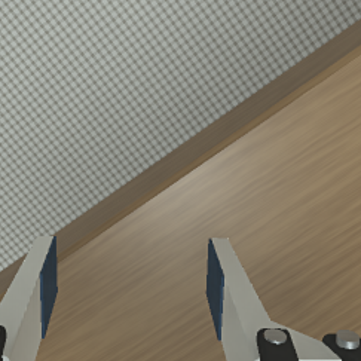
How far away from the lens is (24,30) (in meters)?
1.013

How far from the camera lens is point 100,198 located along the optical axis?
1142 millimetres

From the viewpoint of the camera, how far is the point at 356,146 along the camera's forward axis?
16.9 cm

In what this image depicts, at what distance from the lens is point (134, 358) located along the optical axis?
0.624ft

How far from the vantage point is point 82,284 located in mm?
179

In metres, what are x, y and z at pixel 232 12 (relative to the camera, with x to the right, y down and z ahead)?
(0.104, -0.336, 1.030)

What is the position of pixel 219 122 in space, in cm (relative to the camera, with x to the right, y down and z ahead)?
(1.4, -2.1, 18.7)

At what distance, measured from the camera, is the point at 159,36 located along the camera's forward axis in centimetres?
103.6

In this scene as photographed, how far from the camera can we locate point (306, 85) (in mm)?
163

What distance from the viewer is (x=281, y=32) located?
41.32 inches

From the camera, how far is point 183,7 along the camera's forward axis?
102.1cm

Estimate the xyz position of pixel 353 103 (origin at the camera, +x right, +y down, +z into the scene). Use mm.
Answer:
(53, -24, 164)
